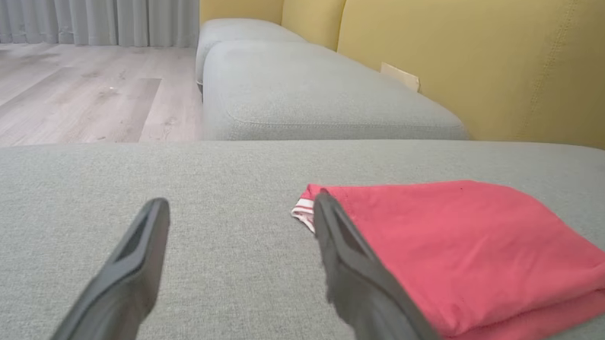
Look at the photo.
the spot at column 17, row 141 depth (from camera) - 1.2 m
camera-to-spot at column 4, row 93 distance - 1.7 m
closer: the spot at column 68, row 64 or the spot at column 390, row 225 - the spot at column 390, row 225
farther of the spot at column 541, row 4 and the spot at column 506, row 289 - the spot at column 541, row 4
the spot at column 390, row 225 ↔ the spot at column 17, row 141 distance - 1.5 m
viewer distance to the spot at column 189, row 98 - 2.0 m
